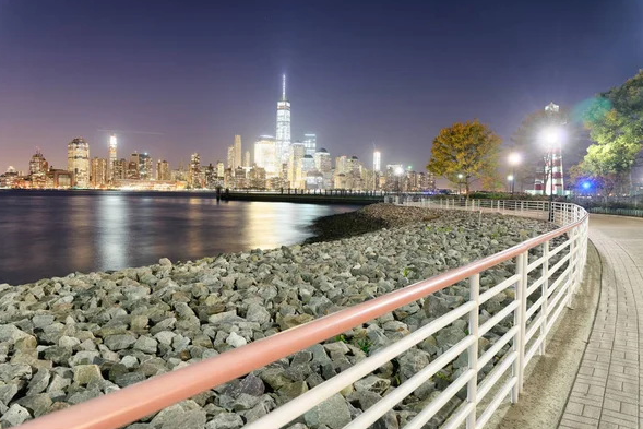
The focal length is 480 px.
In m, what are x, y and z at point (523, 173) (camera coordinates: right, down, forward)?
(29.44, -6.04, 70.65)

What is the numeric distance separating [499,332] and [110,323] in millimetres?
5657

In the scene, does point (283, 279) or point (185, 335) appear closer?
point (185, 335)

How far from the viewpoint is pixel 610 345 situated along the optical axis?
5.64 meters

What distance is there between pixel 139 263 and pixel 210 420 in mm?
22973

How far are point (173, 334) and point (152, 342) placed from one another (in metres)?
0.31

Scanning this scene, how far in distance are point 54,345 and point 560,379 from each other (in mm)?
6060

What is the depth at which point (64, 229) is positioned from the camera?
44.0m

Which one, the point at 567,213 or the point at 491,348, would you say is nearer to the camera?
the point at 491,348

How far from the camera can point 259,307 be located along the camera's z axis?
306 inches

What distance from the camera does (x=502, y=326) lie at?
22.9 feet

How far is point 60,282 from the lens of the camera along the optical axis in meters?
11.2

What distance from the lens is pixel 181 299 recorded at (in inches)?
337

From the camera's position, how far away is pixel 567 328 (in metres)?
6.27

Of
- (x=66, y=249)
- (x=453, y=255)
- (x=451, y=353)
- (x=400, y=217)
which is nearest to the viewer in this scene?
(x=451, y=353)

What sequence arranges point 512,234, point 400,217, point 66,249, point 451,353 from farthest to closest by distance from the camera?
point 400,217
point 66,249
point 512,234
point 451,353

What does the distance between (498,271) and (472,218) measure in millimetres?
21964

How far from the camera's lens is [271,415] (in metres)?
1.43

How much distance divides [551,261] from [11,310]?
475 inches

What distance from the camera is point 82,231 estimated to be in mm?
42603

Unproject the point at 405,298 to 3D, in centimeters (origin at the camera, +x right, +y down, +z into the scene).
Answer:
(37, 37, 213)

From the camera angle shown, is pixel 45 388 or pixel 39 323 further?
pixel 39 323

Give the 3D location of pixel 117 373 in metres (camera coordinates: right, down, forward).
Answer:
(-2.28, 1.78, 5.40)
